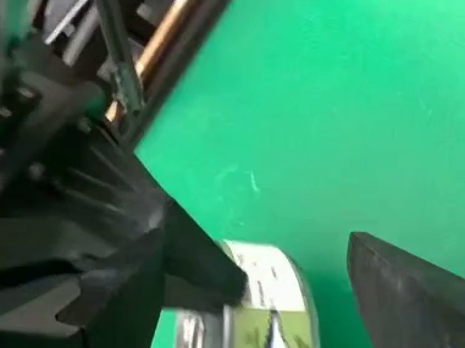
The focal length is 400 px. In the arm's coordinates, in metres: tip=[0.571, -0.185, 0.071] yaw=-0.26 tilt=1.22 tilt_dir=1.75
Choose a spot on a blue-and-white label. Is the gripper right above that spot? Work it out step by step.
Blue-and-white label: at (252, 332)
Where the gripper would land: (401, 306)
Offset right in the image ≈ -0.016 m
Offset up in the image ≈ -0.017 m
Image right, in the arm's axes = (cos(yaw), sin(yaw)) = (cos(-0.26), sin(-0.26)) = (0.966, -0.257)
Image up, in the arm's axes = (-sin(yaw), cos(yaw)) = (0.257, 0.966)
Move = offset right × image right + offset up × image up = -0.016 × (0.966, -0.257) + (-0.017) × (0.257, 0.966) = (-0.020, -0.012) m
New position = tip + move = (0.571, -0.185) + (-0.020, -0.012) = (0.551, -0.197) m
Distance to move = √((-0.020)² + (-0.012)²) = 0.023 m
Lined up (within 0.02 m)? 0.023 ≥ 0.02, so no
